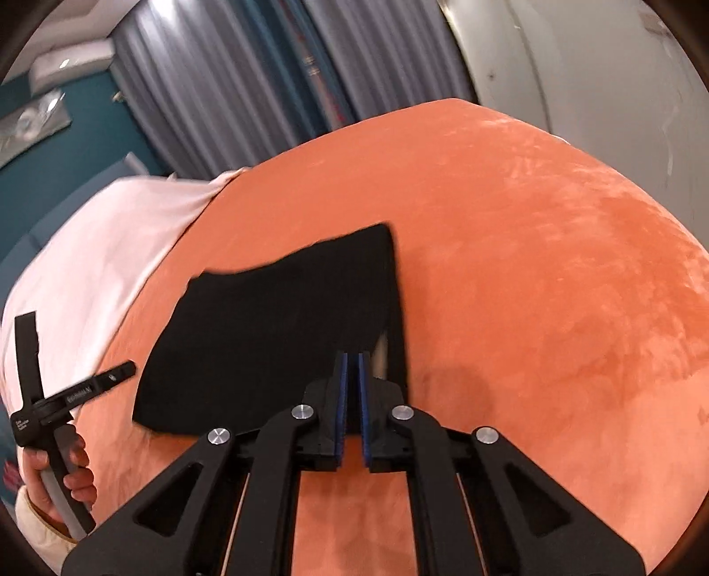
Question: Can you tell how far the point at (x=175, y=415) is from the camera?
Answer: Approx. 19.0 centimetres.

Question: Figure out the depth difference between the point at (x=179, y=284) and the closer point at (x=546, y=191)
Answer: Approx. 22.0 centimetres.

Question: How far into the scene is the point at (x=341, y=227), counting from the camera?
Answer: Approx. 36.0 centimetres.

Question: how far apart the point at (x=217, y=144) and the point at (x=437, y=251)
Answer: Approx. 190.1 centimetres.

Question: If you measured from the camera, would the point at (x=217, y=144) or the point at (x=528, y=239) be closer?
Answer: The point at (x=528, y=239).

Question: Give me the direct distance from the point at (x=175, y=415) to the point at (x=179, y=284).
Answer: Approx. 37.2 centimetres.

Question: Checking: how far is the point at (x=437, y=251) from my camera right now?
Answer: Approx. 25.6 centimetres.

